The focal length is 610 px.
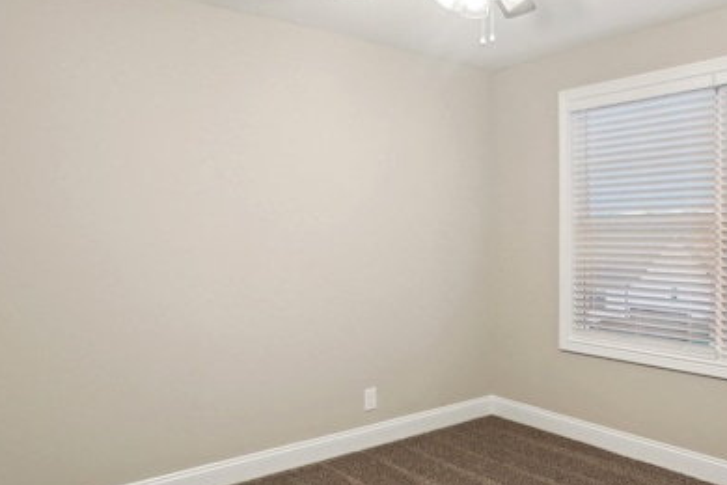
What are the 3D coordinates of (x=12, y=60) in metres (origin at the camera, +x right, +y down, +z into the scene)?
(-1.50, -0.78, 2.70)

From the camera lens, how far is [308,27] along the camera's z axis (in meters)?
3.56

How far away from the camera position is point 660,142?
11.4ft

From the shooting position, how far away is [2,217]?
2.69 m

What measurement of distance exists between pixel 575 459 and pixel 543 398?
0.61m

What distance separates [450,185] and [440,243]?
413 millimetres

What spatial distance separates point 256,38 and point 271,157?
0.65 m

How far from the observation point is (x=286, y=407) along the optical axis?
11.6ft

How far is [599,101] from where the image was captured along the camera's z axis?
3.74 metres

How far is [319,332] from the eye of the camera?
365 centimetres

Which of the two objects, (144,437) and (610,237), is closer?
(144,437)

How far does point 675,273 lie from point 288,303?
2223 mm

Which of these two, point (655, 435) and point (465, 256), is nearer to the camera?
point (655, 435)

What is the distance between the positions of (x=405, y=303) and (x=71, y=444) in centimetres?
205

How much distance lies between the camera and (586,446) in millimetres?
3738

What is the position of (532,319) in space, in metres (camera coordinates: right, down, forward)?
(1.18, 0.54, 4.20)

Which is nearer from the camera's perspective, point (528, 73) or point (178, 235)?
point (178, 235)

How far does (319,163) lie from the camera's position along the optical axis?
3629mm

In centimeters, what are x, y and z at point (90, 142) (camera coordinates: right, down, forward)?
(-126, -46, 289)

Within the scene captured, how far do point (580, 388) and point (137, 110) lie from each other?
121 inches

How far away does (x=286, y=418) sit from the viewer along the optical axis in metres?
3.53
